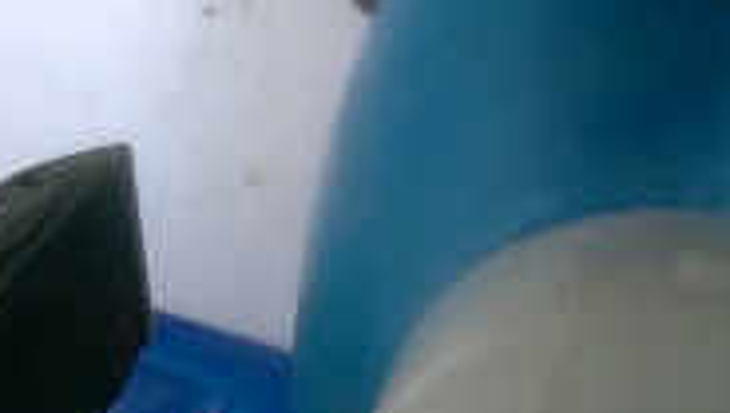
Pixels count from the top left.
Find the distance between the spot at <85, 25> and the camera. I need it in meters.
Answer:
0.385 meters
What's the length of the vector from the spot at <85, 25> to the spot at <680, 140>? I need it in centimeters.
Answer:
36.1 centimeters
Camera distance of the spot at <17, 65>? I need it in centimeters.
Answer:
39.8 centimeters
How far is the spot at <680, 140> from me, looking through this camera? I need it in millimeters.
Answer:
64 millimeters
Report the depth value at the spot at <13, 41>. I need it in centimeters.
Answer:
39.5 centimeters
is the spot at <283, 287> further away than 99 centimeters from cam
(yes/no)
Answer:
No
